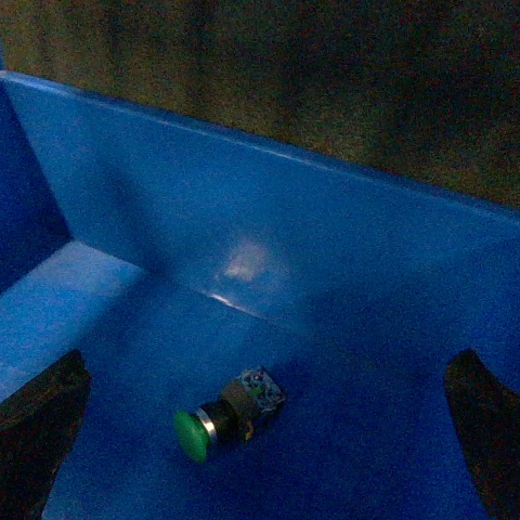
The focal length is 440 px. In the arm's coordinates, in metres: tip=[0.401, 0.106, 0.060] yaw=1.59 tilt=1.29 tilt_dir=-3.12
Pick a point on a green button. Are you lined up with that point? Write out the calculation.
Green button: pixel (226, 414)
Going straight down, the gripper lands: below the image
Error right in the image ≈ -0.013 m
Error up in the image ≈ 0.079 m
Image right, in the arm's axes = (cos(yaw), sin(yaw)) = (cos(1.59), sin(1.59)) = (-0.019, 1.000)
Image up, in the arm's axes = (-sin(yaw), cos(yaw)) = (-1.000, -0.019)
Move = error right * image right + error up * image up = -0.013 * (-0.019, 1.000) + 0.079 * (-1.000, -0.019) = (-0.079, -0.015) m
New position = tip + move = (0.401, 0.106) + (-0.079, -0.015) = (0.322, 0.091) m
Distance to move = sqrt((-0.079)^2 + (-0.015)^2) = 0.080 m
Lined up (within 0.02 m)? 0.080 >= 0.02, so no
